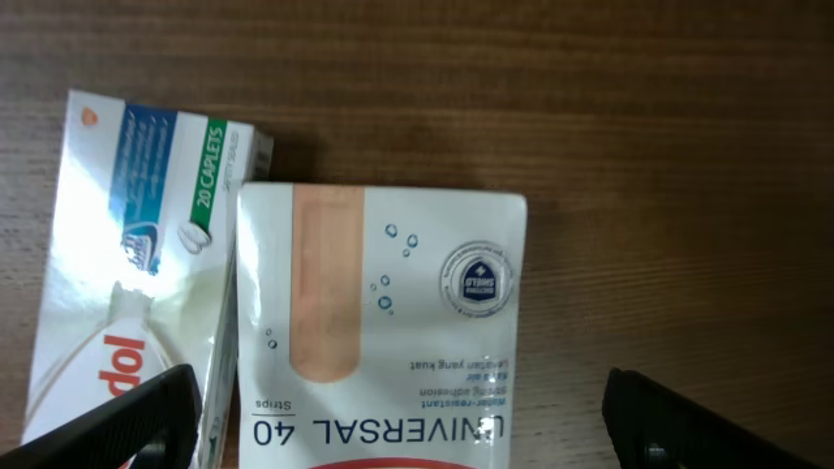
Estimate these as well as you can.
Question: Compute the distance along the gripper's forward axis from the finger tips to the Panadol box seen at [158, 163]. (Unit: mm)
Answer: Around 43 millimetres forward.

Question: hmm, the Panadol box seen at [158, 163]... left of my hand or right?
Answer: Left, that's it.

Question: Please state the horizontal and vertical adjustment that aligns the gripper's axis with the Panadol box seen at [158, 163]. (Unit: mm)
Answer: Move the gripper 72 millimetres left and 40 millimetres up.

